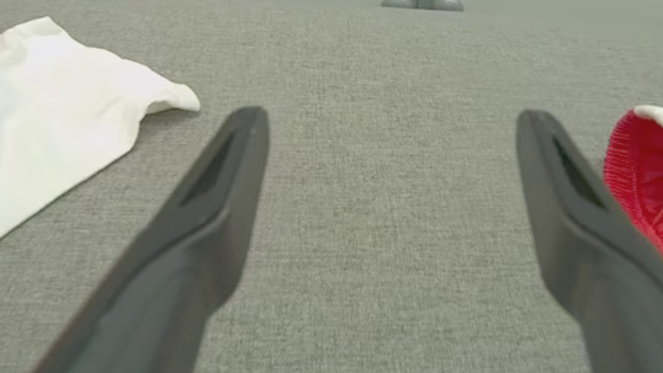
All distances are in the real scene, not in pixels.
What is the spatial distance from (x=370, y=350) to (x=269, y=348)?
1.27 inches

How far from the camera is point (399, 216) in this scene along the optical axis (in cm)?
24.5

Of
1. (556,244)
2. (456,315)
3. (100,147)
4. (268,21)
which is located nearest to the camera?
(556,244)

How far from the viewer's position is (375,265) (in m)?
0.227

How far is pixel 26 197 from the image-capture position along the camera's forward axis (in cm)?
23.9

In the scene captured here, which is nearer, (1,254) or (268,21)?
(1,254)

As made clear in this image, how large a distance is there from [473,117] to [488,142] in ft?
0.068

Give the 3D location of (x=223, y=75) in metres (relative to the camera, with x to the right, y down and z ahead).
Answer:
(-0.056, -0.058, 0.313)

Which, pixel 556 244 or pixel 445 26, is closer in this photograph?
pixel 556 244

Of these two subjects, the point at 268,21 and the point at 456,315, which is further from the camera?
the point at 268,21

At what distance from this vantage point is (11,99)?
0.280m

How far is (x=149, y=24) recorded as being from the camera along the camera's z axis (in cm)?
35.9

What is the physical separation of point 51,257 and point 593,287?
0.198 m

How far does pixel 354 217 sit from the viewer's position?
24.4cm

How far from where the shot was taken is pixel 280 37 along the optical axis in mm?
354

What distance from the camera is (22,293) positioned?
213 millimetres

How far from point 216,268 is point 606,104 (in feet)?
0.958

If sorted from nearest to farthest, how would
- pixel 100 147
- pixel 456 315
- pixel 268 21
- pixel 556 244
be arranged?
pixel 556 244
pixel 456 315
pixel 100 147
pixel 268 21

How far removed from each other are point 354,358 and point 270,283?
40 mm

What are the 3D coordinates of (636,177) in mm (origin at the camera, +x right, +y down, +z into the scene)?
(128, -3, 247)

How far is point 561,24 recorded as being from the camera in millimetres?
412

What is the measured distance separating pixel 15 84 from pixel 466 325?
23.1 cm

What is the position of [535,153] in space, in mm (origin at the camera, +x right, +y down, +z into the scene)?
(32, -5, 92)
